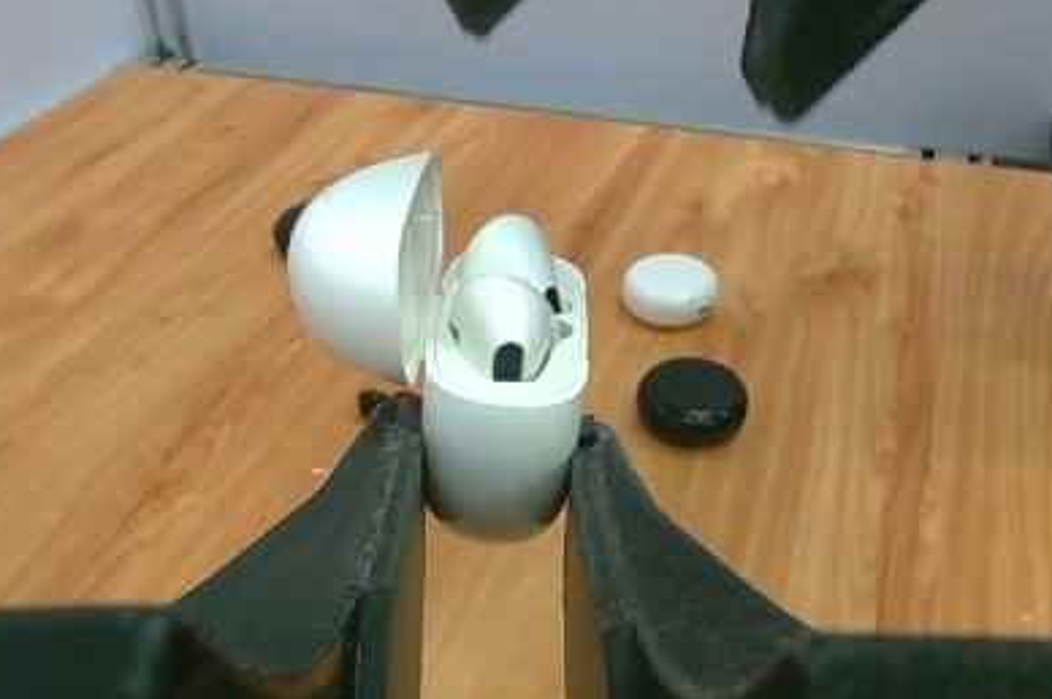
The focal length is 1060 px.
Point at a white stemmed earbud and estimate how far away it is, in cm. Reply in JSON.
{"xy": [500, 321], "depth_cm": 12.7}
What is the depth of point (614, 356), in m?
0.52
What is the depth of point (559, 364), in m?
0.13
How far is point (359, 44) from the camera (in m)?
0.90
